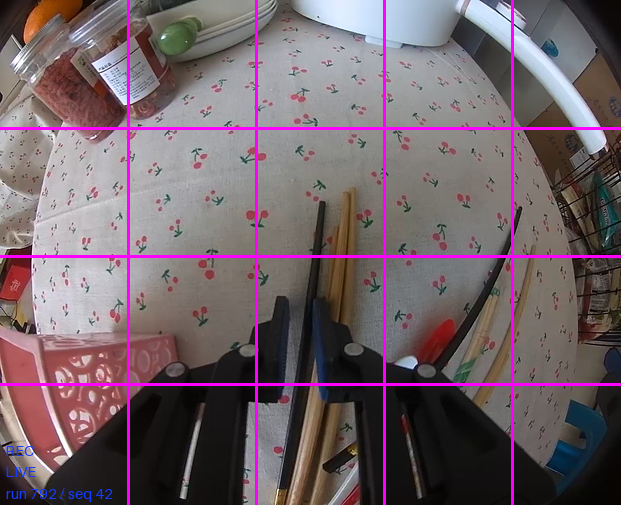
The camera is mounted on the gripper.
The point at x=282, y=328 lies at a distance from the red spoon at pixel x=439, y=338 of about 0.093 meters.
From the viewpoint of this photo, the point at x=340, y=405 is 0.114 meters away.
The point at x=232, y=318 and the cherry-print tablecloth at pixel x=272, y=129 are 0.130 meters apart.
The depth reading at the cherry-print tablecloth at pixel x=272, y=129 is 0.157 meters.
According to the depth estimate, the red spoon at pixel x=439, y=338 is 0.115 meters from the camera.
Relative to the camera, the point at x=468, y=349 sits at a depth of 0.121 meters.
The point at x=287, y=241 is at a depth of 0.141 meters.
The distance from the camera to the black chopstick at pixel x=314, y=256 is 0.138 meters.
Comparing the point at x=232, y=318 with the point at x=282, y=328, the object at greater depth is the point at x=232, y=318.
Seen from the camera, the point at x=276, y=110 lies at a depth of 0.161 meters.
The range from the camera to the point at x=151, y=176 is 0.151 meters.
